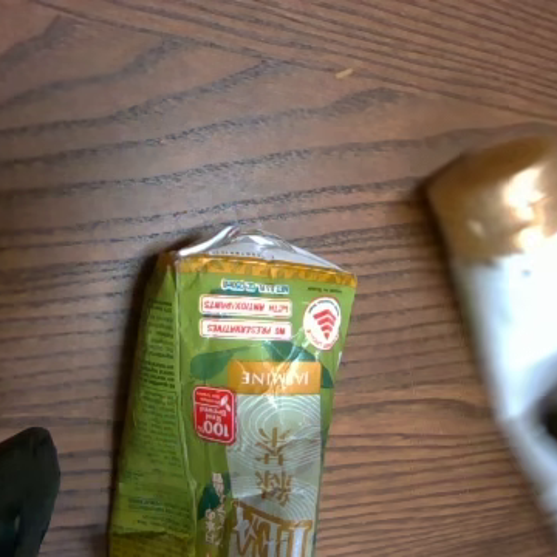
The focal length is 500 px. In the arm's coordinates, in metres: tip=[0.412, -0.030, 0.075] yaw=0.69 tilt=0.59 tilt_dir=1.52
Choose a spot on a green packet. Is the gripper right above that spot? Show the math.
Green packet: at (246, 308)
Where the gripper would land: (248, 405)
Gap right in the picture ≈ 0.000 m
Gap up in the picture ≈ 0.026 m
Picture right, in the arm's axes = (cos(yaw), sin(yaw)) = (cos(0.69), sin(0.69)) = (0.771, 0.637)
Picture up, in the arm's axes = (-sin(yaw), cos(yaw)) = (-0.637, 0.771)
Move = gap right · picture right + gap up · picture up = 0.000 · (0.771, 0.637) + 0.026 · (-0.637, 0.771) = (-0.017, 0.020) m
Goal = tip + move = (0.412, -0.030) + (-0.017, 0.020) = (0.395, -0.010) m
Distance to move = √((-0.017)² + 0.020²) = 0.026 m
Lined up (within 0.02 m)? 0.026 ≥ 0.02, so no
